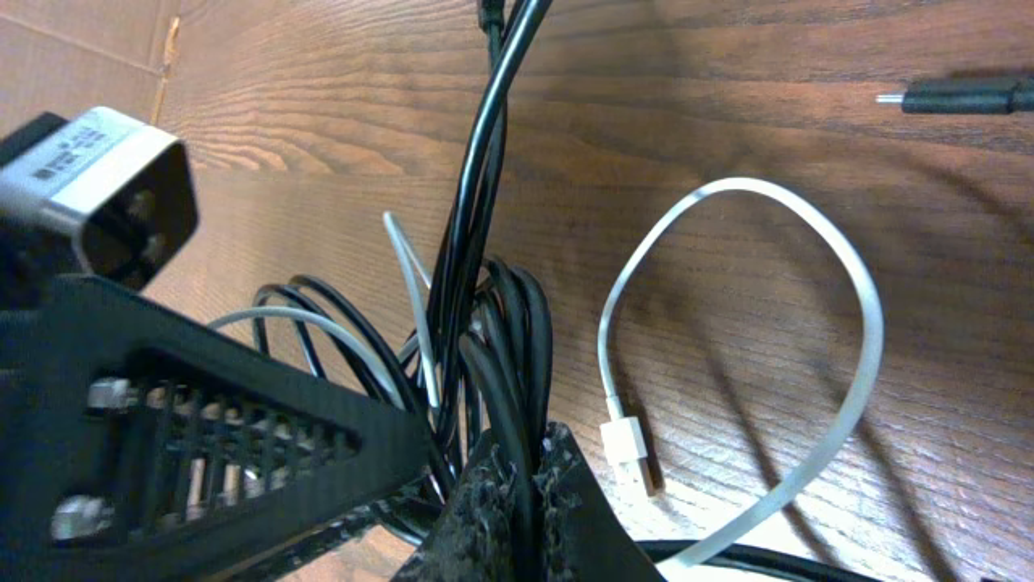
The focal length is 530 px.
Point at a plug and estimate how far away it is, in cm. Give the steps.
Location: (622, 430)
Opposite edges: (618, 419), (634, 487)
Apparent size = sqrt((634 - 618)^2 + (487 - 419)^2) = 70 px
Real size ≈ 2.2 cm
Distance = focal length * real size / apparent size = 530 * 2.2 / 70 = 16.7 cm
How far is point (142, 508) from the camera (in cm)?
9.1
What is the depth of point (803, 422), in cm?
14.3
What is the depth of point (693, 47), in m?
0.181
